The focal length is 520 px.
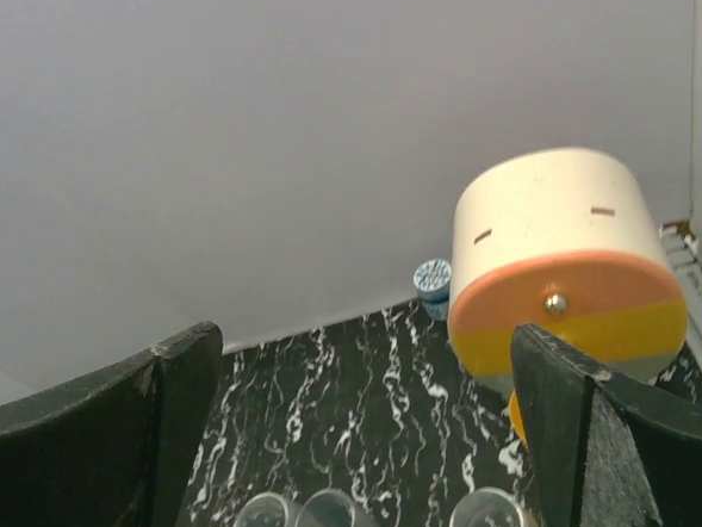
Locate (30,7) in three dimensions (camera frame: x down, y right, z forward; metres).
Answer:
(-0.271, -0.339, 0.576)

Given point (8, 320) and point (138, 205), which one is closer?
point (138, 205)

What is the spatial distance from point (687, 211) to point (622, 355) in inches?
12.84

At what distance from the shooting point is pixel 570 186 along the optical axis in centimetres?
49.8

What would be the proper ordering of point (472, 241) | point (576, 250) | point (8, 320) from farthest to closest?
point (8, 320), point (472, 241), point (576, 250)

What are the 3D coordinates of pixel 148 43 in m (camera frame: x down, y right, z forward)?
(-0.246, -0.225, 0.597)

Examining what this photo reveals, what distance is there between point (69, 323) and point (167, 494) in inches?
35.99

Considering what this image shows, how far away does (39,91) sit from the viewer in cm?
63.9

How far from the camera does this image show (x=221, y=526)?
69.5 centimetres

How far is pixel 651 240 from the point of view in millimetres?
447

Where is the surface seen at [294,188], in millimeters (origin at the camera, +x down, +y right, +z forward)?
(-102, -75, 722)

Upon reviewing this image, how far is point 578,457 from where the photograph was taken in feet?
0.31

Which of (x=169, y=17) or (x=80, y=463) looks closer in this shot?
(x=80, y=463)

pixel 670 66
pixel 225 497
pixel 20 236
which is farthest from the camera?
pixel 20 236

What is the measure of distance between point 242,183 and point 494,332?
400mm

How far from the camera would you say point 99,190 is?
73.2cm

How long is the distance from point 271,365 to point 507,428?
0.41m

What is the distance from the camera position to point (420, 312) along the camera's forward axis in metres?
0.80

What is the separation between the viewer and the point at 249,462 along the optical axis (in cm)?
74.8

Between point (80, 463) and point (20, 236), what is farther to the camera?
point (20, 236)

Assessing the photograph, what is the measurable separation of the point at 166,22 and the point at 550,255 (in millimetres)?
474

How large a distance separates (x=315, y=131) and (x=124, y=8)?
0.790 feet

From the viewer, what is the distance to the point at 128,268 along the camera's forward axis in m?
0.83
